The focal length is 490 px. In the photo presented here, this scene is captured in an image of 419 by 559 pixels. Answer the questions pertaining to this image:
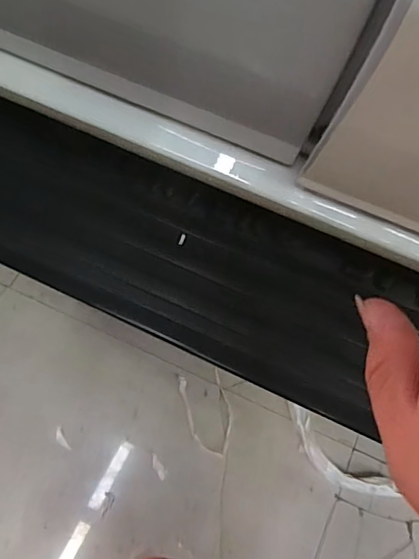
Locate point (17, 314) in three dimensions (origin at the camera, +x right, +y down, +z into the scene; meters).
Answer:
(-0.316, 0.058, 0.797)

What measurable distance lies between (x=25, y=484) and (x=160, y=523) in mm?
196

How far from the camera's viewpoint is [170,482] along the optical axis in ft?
2.249

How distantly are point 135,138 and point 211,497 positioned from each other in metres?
0.539

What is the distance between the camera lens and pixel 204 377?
0.749 m

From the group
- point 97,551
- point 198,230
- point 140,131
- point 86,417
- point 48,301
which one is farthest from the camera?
point 48,301

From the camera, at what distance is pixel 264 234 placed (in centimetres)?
40.5

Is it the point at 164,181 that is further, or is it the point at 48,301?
the point at 48,301

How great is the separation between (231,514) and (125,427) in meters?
0.195

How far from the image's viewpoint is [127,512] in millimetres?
663

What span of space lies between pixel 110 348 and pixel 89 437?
13.7 centimetres

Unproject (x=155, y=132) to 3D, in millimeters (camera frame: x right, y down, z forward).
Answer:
(-34, -91, 313)

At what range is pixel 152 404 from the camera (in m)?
0.729

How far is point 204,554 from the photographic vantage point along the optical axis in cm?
64.0

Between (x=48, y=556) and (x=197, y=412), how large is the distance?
277mm

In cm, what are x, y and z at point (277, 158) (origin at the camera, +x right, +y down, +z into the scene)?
(4.1, -7.3, 30.8)

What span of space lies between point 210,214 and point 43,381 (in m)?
0.470

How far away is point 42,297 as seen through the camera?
806mm

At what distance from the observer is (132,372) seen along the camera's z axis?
74.5 cm

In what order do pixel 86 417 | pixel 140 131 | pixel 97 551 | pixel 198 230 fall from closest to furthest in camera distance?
pixel 140 131
pixel 198 230
pixel 97 551
pixel 86 417

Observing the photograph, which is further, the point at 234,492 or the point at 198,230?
the point at 234,492

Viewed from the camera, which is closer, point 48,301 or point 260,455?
point 260,455

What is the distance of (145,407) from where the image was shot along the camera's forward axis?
0.726 meters
